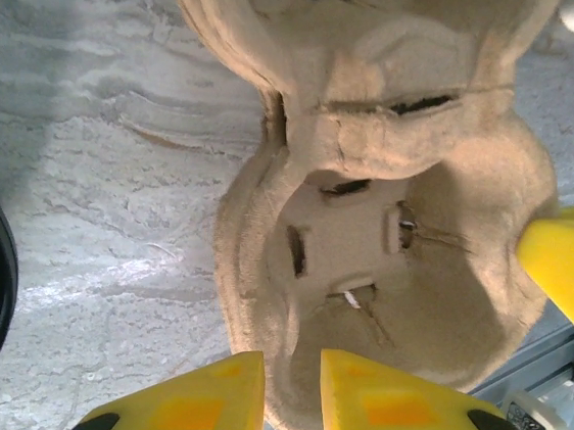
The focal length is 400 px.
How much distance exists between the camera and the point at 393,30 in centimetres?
9.6

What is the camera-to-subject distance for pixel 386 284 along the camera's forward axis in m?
0.158

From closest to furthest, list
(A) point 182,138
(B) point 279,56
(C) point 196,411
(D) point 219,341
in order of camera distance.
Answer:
(C) point 196,411 → (B) point 279,56 → (A) point 182,138 → (D) point 219,341

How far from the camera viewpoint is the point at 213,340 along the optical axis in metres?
0.169

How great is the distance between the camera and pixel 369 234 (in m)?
0.155

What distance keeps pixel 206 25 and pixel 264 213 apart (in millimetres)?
44

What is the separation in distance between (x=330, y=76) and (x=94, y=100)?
0.076 meters

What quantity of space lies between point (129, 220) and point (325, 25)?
9.0cm

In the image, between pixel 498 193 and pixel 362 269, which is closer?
pixel 498 193

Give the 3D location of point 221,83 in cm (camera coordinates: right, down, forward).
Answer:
(-2.3, -4.5, 13.8)

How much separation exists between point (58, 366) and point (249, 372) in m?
0.105

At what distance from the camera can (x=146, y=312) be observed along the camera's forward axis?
0.152 meters

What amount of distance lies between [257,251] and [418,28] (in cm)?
6.8

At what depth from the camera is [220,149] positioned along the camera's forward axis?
145 mm

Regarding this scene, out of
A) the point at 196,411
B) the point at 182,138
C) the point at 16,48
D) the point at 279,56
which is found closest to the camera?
the point at 196,411

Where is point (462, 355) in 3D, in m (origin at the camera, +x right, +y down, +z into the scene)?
(0.059, 0.048, 0.135)

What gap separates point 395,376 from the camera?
0.074m

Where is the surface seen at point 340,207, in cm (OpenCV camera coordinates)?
(2.0, -0.3, 14.8)

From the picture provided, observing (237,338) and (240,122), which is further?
(240,122)

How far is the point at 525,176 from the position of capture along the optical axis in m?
0.124

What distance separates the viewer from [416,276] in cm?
15.8

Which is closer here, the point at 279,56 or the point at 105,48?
the point at 279,56

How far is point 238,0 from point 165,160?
0.068 metres
